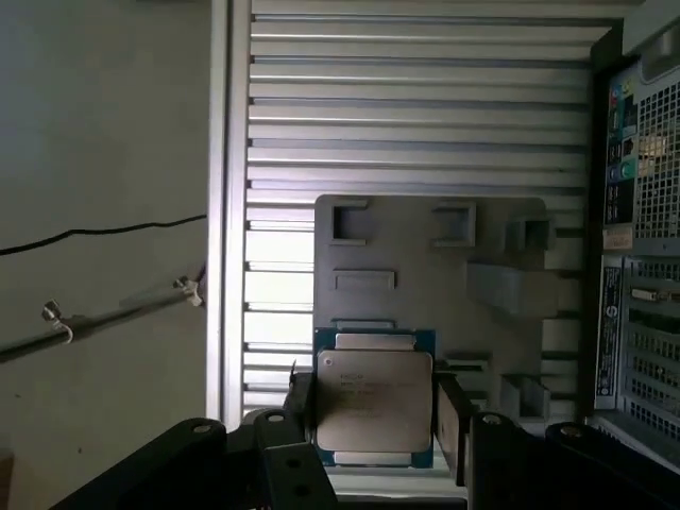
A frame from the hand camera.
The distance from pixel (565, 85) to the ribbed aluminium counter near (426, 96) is 0.131 meters.
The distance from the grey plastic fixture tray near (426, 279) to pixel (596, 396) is 0.188 meters.
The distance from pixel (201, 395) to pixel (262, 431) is 1.266 meters.
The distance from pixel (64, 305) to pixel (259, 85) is 1.192 meters.
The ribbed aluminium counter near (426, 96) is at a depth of 0.398 meters.
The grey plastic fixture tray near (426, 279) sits 0.396 meters from the camera.
